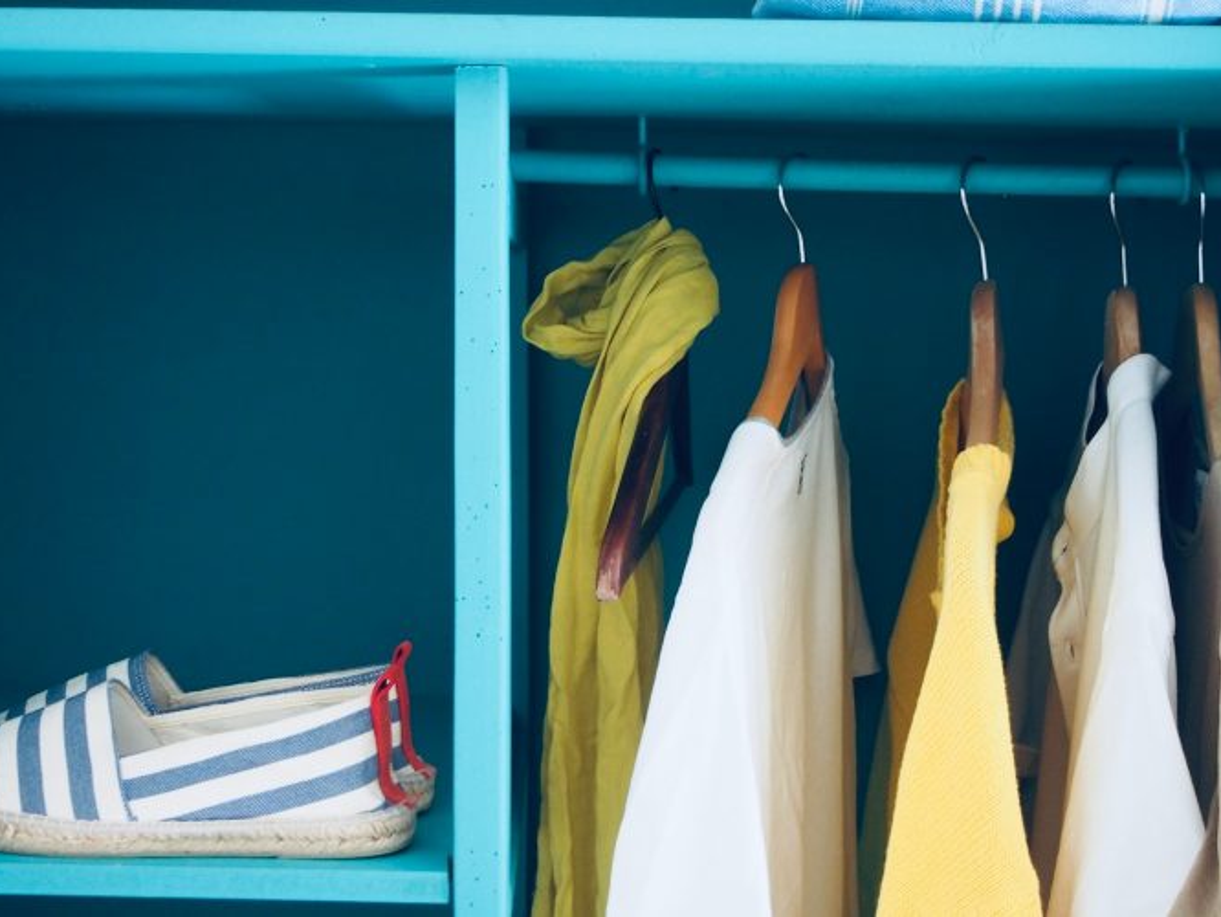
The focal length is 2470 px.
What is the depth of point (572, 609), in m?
1.30
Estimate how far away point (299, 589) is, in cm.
152.5
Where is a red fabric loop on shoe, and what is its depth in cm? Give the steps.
Location: (385, 741)
Edges: (378, 679), (393, 804)
Apparent span = √((393 − 378)² + (804 − 679)²) = 126 px
Actual span ≈ 6.3 cm
Distance from the camera = focal length × actual span / apparent span = 2470 × 6.3 / 126 = 123.5 cm
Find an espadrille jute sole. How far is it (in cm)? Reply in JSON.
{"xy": [147, 835], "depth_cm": 122.5}
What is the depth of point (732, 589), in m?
1.15
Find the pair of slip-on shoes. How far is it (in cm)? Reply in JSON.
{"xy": [184, 767], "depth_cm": 123.6}
